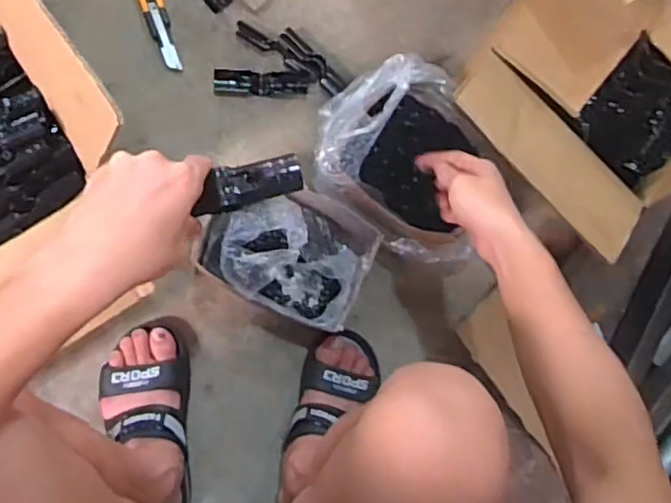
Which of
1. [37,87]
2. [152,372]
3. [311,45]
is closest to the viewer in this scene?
[37,87]

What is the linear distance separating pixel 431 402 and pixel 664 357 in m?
0.612

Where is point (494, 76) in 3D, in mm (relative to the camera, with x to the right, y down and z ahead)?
(185, -205, 780)

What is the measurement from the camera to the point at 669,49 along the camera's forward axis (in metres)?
1.008

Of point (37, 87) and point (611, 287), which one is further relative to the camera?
point (611, 287)

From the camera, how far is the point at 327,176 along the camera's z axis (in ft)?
2.684

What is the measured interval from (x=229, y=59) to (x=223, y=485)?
0.575 metres

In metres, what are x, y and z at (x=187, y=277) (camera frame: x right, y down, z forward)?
(-0.214, 0.038, 0.925)

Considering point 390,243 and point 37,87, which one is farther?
point 390,243

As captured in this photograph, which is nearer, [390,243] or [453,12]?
[390,243]

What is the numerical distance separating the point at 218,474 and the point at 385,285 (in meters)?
0.341

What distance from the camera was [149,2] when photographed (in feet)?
2.869

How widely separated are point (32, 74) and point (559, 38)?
632 millimetres

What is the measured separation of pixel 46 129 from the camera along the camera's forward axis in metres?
0.691

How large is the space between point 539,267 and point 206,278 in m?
0.501

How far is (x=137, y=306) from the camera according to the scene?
87.2 centimetres

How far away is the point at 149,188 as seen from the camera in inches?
16.70

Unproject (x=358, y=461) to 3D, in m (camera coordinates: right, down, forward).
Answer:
(0.017, 0.153, 0.474)

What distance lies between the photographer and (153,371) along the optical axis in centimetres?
79.0

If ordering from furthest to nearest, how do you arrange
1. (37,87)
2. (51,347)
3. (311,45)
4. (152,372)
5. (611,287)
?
(611,287)
(311,45)
(152,372)
(37,87)
(51,347)

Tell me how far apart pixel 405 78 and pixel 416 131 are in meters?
0.087

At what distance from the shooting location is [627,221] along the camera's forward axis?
0.793 m

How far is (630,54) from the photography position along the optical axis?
0.849 m
